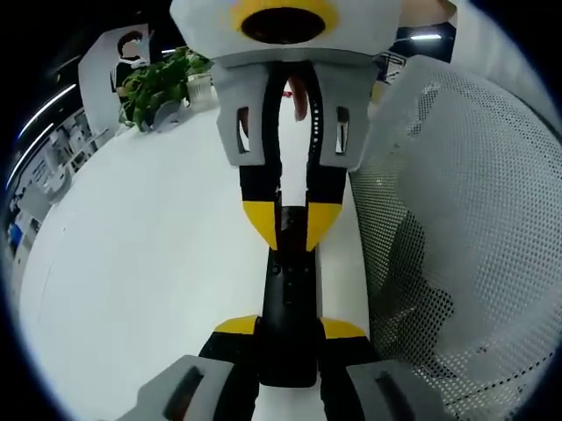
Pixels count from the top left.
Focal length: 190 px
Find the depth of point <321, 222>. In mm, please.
118 millimeters
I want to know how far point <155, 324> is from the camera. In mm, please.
111 millimeters
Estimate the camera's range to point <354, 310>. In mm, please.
126 millimeters
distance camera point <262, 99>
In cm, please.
7.8 centimeters
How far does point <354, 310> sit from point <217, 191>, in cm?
19.8 centimeters
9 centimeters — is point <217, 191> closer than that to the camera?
no
